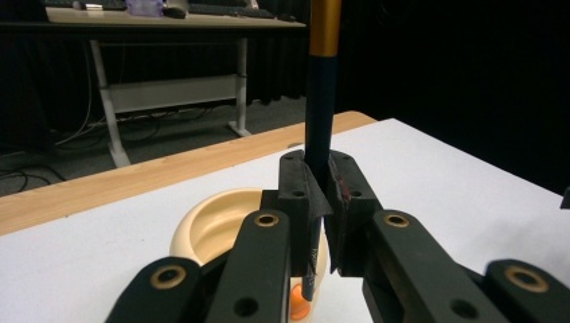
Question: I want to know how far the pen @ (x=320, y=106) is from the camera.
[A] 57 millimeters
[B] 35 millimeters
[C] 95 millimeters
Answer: [C] 95 millimeters

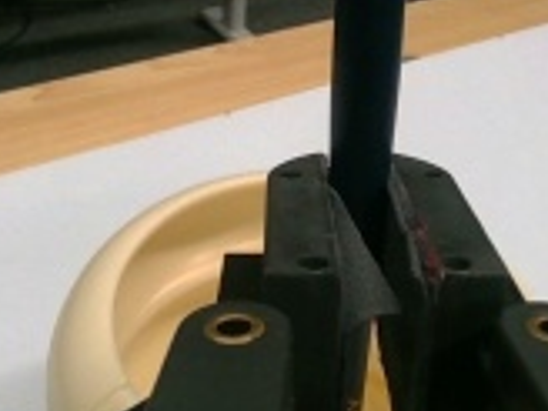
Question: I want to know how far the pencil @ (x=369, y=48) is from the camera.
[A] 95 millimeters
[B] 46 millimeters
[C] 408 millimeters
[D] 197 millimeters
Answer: [A] 95 millimeters

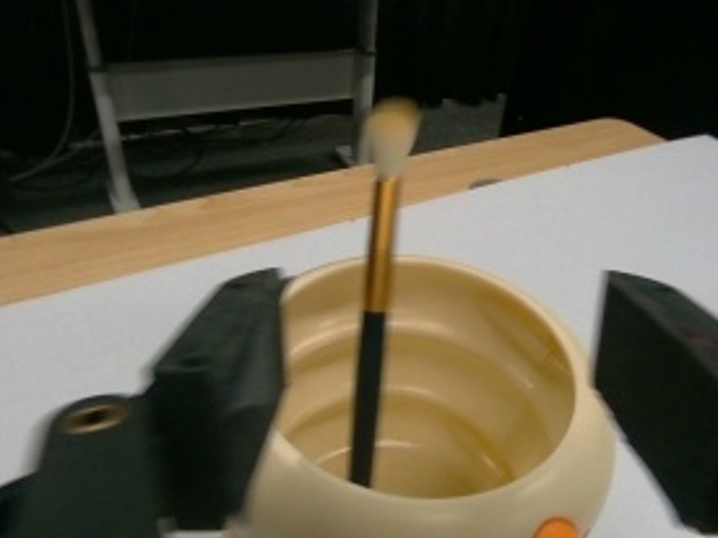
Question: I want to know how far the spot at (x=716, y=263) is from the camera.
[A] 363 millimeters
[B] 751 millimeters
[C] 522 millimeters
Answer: [A] 363 millimeters

